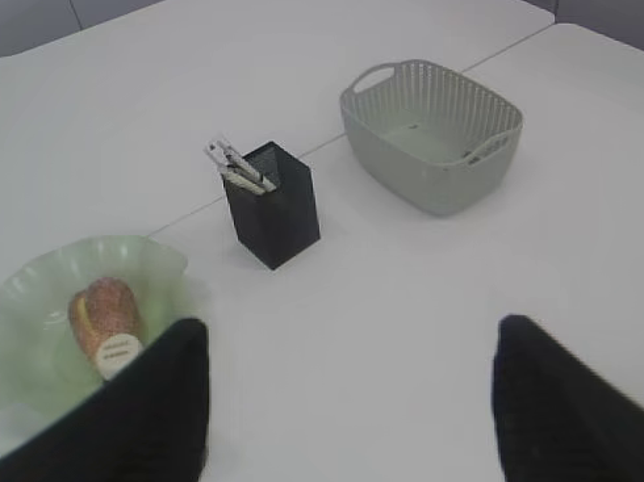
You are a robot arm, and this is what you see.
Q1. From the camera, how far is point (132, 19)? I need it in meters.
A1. 1.200 meters

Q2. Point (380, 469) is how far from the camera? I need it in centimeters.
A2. 56.6 centimeters

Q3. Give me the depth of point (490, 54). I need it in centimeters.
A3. 99.2 centimeters

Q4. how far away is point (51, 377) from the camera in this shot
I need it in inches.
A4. 26.2 inches

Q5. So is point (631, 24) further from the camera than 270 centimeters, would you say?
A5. No

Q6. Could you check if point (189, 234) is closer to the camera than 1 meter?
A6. Yes

